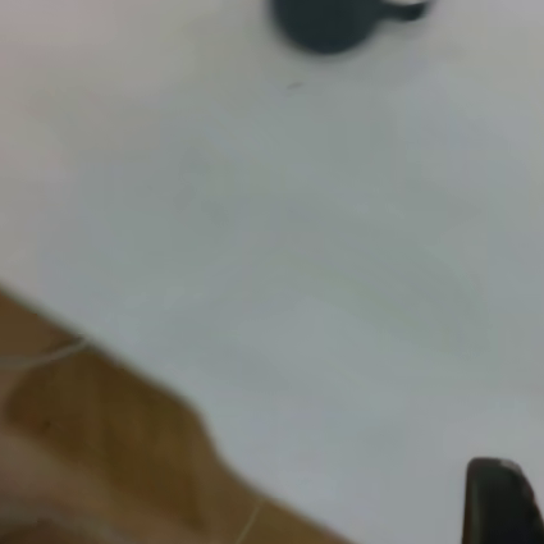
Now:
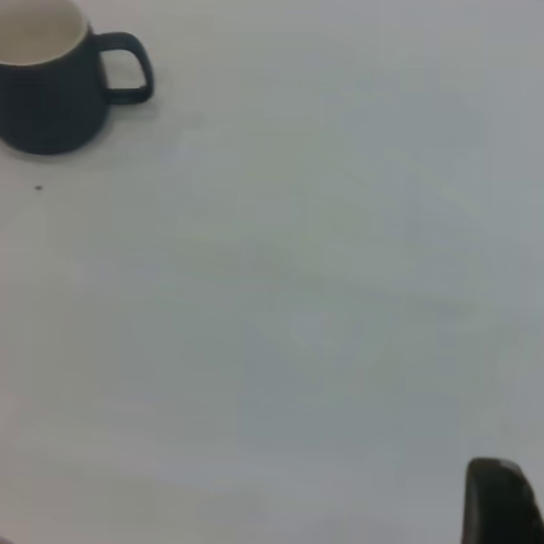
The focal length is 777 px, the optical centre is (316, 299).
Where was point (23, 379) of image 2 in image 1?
[240, 261]
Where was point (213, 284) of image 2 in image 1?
[428, 222]
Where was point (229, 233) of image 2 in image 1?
[457, 176]
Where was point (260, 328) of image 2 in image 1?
[460, 278]
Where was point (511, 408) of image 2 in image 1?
out of view
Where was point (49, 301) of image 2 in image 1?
[278, 196]
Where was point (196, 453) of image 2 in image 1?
[370, 376]
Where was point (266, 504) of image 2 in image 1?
[421, 443]
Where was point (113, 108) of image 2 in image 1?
[382, 21]
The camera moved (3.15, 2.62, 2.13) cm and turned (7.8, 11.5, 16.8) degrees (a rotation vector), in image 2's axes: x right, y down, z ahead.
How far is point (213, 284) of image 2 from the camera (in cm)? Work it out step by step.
In image 1: (428, 222)
Lens distortion: small
Without the rotation = (428, 222) rotated by (-7.8, -11.5, -16.8) degrees = (262, 321)
Disparity in x = 262 - 213 = 49 px
Pixels from centre = 262 - 316 = -54 px
Depth = (focal length * move right - pixels from centre * move ahead) / disparity = (777 * 3.15 - (-54) * 2.13) / 49 = (2447.55 - (-115.02)) / 49 = 2562.57 / 49 = 52.3 cm
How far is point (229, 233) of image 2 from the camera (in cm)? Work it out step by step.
In image 1: (457, 176)
Lens distortion: small
Without the rotation = (457, 176) rotated by (-7.8, -11.5, -16.8) degrees = (276, 270)
Disparity in x = 276 - 229 = 47 px
Pixels from centre = 276 - 316 = -40 px
Depth = (focal length * move right - pixels from centre * move ahead) / disparity = (777 * 3.15 - (-40) * 2.13) / 47 = (2447.55 - (-85.2)) / 47 = 2532.75 / 47 = 53.9 cm
